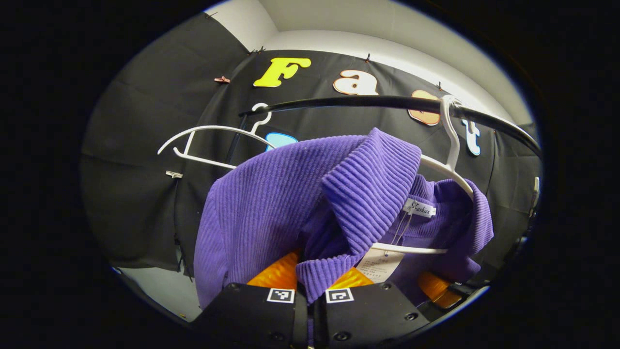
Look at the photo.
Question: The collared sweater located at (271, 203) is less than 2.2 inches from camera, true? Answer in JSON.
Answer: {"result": false}

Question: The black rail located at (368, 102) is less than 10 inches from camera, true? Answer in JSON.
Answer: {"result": true}

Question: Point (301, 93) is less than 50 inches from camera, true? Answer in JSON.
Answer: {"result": true}

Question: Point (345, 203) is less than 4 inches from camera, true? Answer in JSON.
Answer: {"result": true}

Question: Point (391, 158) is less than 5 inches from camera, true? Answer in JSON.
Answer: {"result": true}

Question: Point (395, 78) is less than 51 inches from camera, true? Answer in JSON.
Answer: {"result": true}

